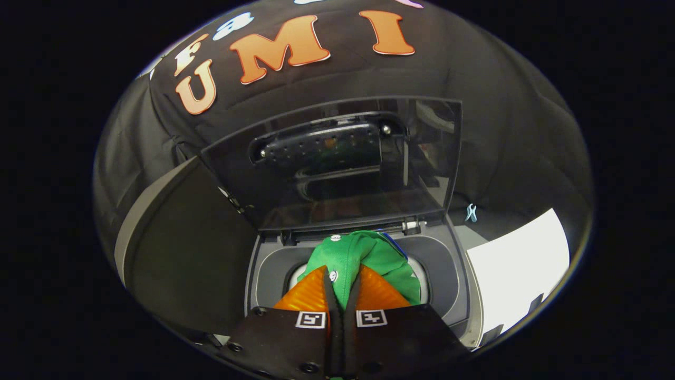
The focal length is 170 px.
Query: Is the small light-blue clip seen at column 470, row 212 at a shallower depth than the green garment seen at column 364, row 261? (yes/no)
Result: no
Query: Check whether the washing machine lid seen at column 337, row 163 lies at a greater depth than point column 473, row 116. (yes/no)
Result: no
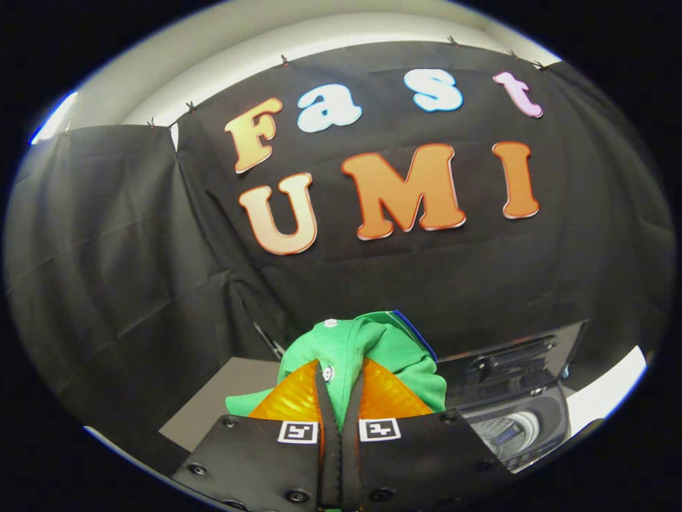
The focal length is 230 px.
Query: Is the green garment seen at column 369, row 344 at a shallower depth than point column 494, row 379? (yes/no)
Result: yes
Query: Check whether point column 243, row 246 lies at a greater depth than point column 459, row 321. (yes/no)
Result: yes
